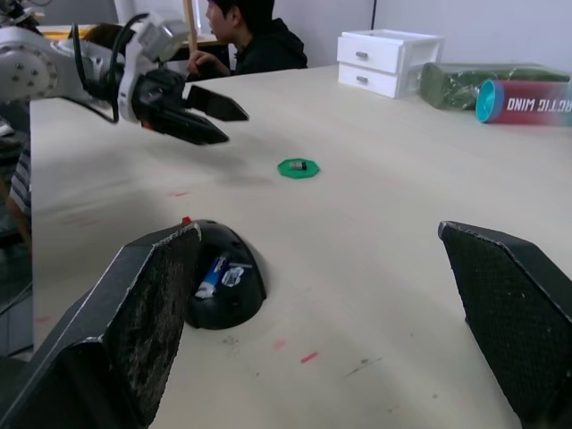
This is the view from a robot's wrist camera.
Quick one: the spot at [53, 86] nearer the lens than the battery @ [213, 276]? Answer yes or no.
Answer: No.
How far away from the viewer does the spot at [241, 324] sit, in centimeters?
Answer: 22.7
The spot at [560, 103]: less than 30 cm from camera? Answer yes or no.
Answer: No.
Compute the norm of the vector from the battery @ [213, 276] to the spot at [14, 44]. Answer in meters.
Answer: 0.277
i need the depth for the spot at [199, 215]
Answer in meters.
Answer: 0.332
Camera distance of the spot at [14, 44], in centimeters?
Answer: 30.1
